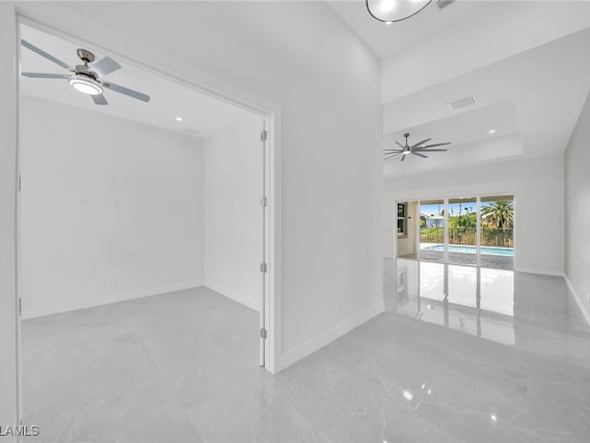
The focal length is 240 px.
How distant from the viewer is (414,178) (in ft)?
26.3

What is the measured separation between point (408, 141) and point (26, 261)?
311 inches

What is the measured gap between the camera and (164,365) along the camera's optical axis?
2289mm

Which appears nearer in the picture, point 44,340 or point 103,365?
point 103,365

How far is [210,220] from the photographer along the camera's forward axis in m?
4.96

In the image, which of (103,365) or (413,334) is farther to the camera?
(413,334)

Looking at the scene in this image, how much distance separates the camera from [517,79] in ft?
8.97

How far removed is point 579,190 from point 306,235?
15.4 ft

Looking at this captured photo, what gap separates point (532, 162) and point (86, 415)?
8.97m

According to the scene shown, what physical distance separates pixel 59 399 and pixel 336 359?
7.20 ft

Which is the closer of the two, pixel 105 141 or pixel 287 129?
pixel 287 129

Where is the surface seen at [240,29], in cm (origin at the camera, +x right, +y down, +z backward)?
(-42, -150, -191)

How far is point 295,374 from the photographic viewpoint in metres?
2.11

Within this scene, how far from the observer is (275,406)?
1753 mm

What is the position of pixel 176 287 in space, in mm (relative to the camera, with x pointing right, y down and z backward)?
(-2291, 1273, -4767)

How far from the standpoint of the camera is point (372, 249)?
3.29m

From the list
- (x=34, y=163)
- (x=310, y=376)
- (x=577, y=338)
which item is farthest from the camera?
(x=34, y=163)

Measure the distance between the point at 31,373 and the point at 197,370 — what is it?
1.43 m

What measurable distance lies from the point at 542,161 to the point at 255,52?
7.46m

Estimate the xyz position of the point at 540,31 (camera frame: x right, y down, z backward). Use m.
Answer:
(2.24, -1.73, -2.19)

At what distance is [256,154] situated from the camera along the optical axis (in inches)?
152

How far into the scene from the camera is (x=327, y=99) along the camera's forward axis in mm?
2630

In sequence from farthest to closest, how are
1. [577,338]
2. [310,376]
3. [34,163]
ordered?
[34,163], [577,338], [310,376]
